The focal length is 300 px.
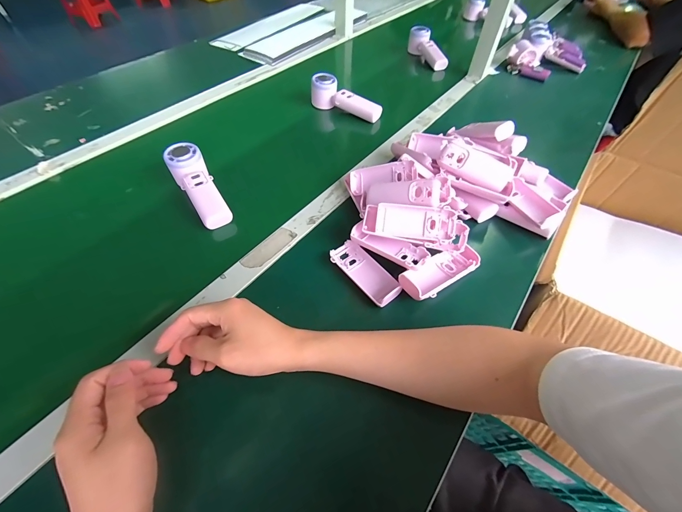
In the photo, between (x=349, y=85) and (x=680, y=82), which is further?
(x=349, y=85)

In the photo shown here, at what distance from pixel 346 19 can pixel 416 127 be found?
52.6 centimetres

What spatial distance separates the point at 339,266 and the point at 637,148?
2.118 feet

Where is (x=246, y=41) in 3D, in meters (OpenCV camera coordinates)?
(-0.278, -0.632, 0.881)

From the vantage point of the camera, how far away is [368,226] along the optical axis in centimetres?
40.9

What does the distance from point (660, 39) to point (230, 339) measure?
5.843ft

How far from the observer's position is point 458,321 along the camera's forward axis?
0.390m

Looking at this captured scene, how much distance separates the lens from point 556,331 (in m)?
0.409

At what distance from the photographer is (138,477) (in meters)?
0.232

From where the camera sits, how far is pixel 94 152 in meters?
0.568

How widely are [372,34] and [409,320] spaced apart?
1425mm

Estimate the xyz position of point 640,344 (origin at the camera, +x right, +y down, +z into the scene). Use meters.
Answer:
(0.378, 0.111, 0.376)

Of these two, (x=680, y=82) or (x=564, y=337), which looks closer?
(x=564, y=337)

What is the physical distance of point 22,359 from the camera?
79.0 cm

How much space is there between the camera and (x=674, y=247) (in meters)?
0.619

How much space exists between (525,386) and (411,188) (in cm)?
27.2

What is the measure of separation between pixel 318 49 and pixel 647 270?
968 millimetres

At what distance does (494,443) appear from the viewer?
2.426ft

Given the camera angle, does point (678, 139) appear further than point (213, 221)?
Yes

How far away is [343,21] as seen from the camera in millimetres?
890

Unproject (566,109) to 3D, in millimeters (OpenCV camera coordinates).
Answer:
(599, -389, 794)

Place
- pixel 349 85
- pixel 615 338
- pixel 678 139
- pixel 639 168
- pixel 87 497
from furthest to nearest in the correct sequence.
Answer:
pixel 349 85 > pixel 639 168 > pixel 678 139 > pixel 615 338 > pixel 87 497

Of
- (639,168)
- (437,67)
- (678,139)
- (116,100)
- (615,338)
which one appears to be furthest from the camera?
(437,67)
